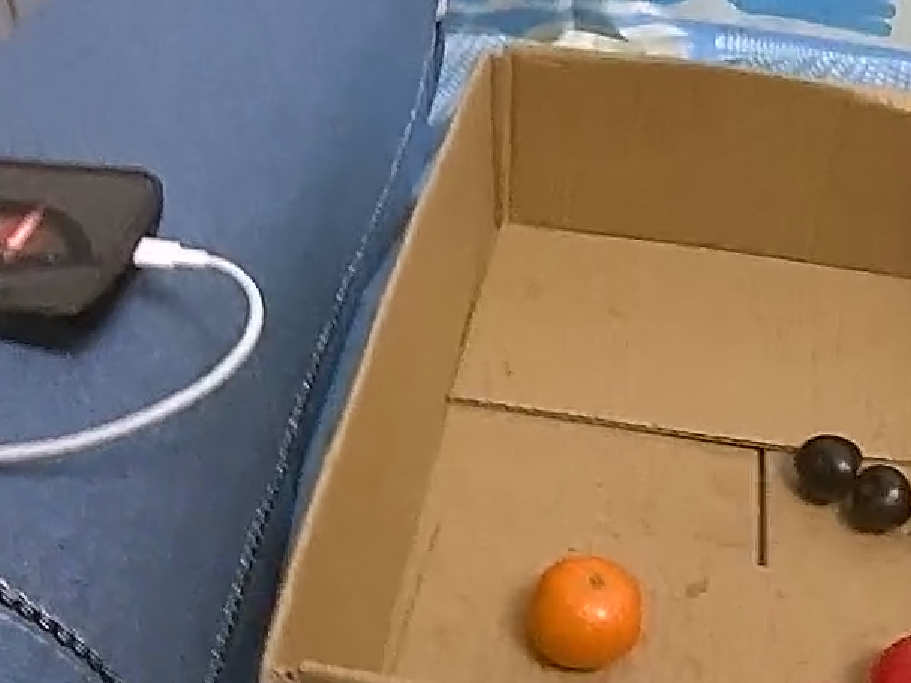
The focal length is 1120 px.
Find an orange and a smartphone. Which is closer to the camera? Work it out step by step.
Orange: pixel (586, 601), depth ≈ 36.3 cm
Smartphone: pixel (3, 249), depth ≈ 32.0 cm
Comparison: 32.0 < 36.3
Closer: smartphone
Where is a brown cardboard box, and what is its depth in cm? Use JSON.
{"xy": [661, 270], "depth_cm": 52.7}
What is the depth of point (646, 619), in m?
0.394
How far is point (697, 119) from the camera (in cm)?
49.1
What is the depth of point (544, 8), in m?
0.727
